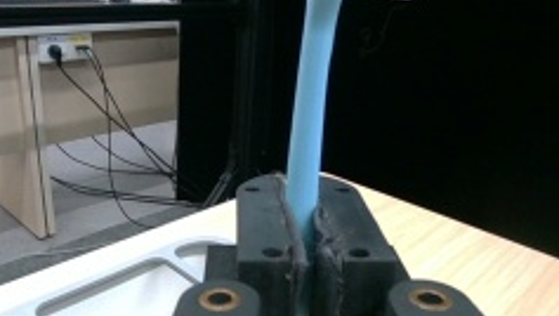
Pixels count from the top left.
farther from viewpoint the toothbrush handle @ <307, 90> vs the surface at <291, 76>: surface at <291, 76>
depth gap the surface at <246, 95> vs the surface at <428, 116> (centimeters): 27.1
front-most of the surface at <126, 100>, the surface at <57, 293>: surface at <57, 293>
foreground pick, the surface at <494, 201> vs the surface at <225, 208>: surface at <225, 208>
